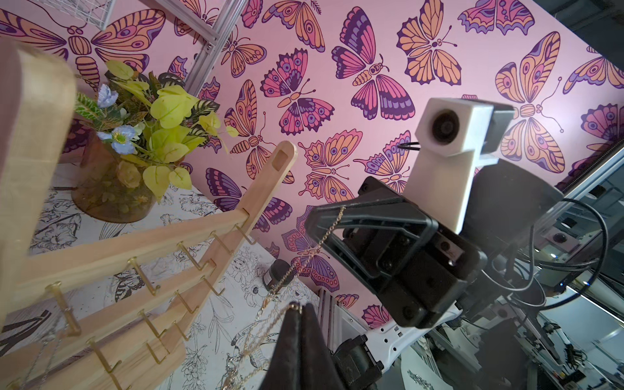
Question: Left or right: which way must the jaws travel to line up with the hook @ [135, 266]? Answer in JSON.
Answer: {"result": "left"}

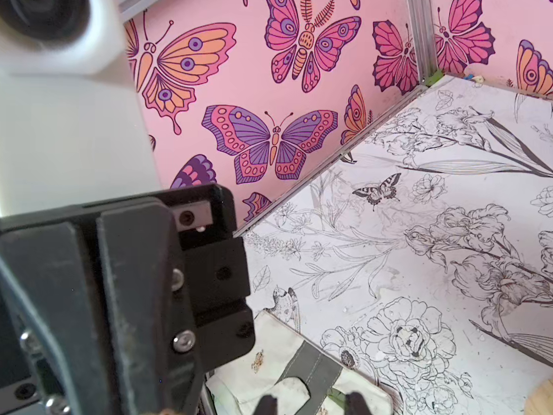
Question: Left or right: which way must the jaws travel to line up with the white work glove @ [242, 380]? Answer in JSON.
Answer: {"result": "left"}

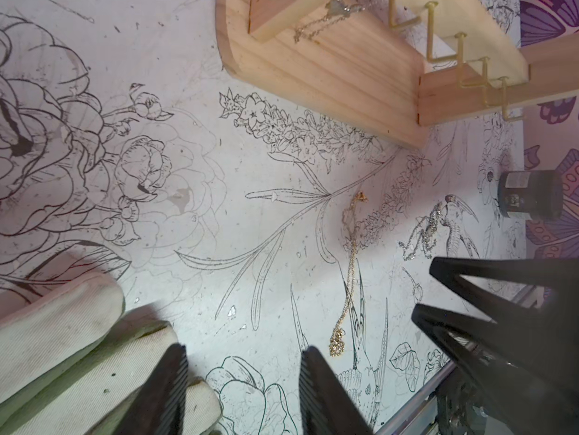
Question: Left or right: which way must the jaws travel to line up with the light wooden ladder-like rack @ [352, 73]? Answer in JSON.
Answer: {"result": "right"}

